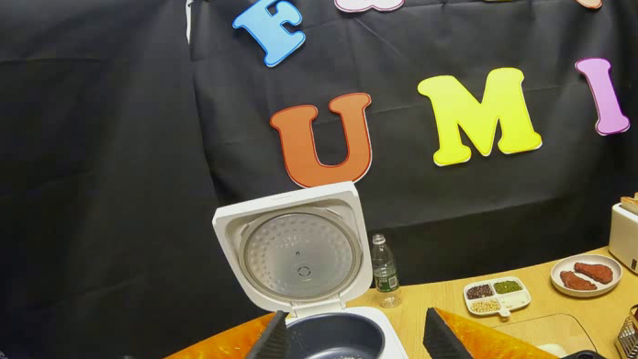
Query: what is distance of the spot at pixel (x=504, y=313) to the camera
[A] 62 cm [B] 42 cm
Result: [B] 42 cm
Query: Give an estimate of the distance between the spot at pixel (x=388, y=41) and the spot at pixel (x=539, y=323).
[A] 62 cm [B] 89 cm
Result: [B] 89 cm
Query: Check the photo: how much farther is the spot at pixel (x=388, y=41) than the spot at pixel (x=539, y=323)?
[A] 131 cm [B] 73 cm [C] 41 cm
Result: [C] 41 cm
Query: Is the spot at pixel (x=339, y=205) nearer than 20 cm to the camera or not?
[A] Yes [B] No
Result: [B] No
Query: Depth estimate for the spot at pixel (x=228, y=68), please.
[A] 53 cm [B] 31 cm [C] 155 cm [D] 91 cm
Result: [D] 91 cm
